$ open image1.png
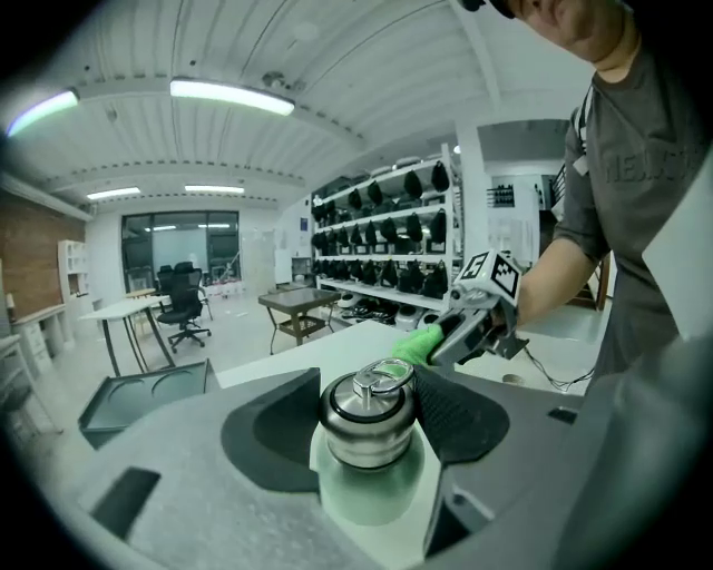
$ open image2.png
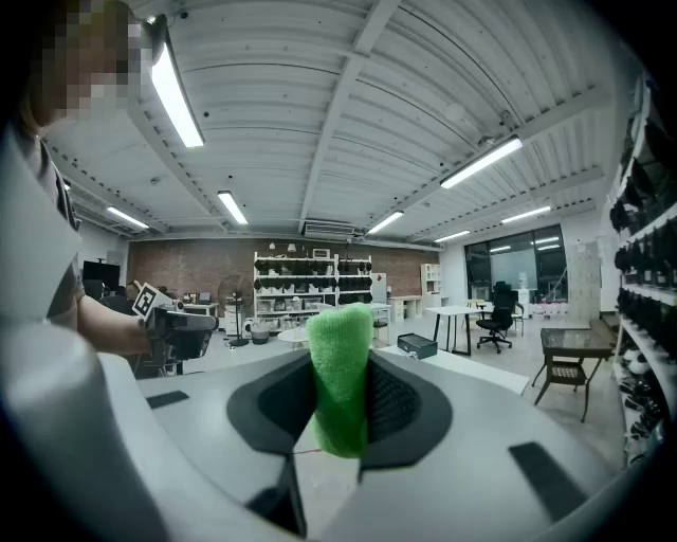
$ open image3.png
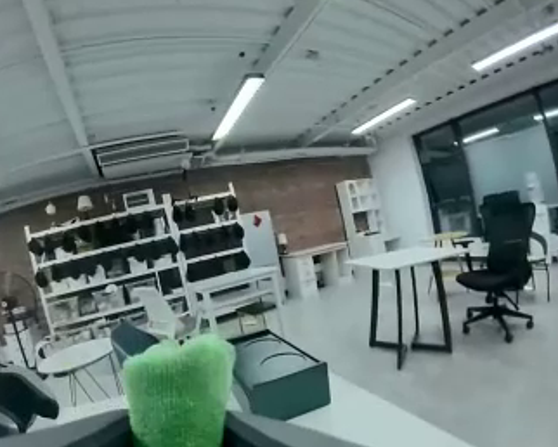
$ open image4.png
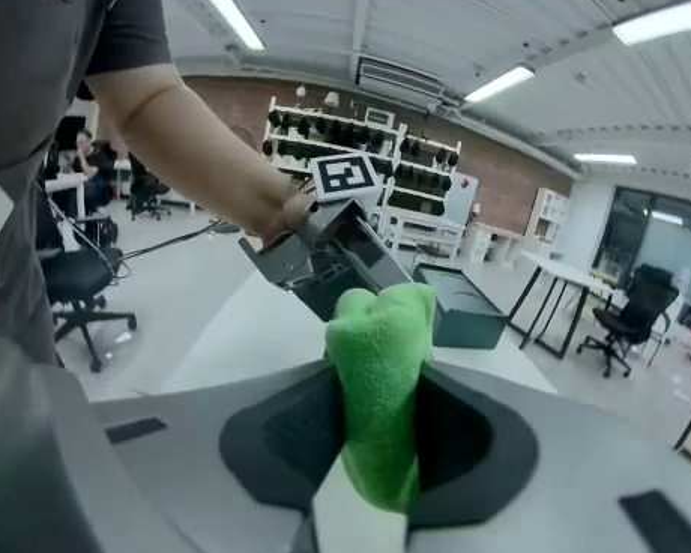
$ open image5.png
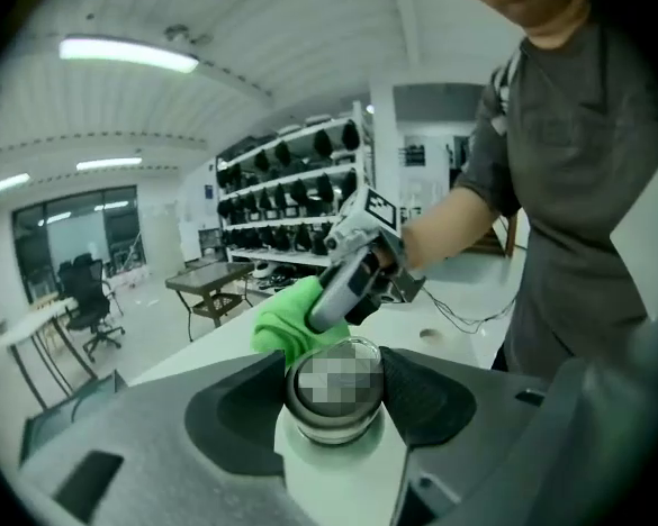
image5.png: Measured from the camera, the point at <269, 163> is 165 cm away.
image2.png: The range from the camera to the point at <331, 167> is 216 cm.
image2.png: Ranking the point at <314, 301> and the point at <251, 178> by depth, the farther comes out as the point at <314, 301>.
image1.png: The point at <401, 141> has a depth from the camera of 192 cm.
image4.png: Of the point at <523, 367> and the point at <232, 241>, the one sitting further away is the point at <232, 241>.
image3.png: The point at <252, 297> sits 253 cm from the camera.
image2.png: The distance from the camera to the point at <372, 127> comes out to 144 cm.
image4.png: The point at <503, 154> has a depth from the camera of 347 cm.
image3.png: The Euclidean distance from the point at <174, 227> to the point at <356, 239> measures 353 cm.
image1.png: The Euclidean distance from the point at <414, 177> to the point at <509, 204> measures 672 cm.
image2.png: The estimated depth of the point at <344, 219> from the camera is 413 cm.
